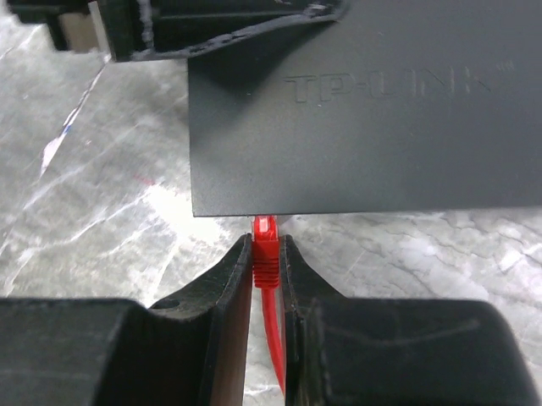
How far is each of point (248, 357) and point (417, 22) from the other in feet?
0.54

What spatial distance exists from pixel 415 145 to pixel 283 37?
0.218 ft

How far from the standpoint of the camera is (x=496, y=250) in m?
0.15

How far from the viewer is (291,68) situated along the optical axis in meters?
0.13

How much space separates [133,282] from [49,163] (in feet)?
0.24

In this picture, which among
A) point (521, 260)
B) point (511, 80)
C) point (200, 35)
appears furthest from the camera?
point (521, 260)

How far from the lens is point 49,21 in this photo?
70 mm

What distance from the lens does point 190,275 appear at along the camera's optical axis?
0.16m

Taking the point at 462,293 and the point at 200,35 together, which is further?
the point at 462,293

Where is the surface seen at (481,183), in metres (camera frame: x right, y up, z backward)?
(0.079, 0.007, -0.128)

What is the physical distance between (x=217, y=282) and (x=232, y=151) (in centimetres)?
6.1

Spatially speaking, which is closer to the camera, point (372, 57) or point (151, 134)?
point (372, 57)

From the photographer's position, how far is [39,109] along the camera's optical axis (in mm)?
168

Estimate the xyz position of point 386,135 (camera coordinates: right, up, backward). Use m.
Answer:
(0.042, 0.025, -0.129)

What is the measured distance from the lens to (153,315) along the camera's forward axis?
4.1 centimetres

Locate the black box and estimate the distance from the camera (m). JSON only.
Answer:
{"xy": [373, 126], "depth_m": 0.129}

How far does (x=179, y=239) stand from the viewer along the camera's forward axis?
164mm

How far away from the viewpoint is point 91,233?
16.8cm
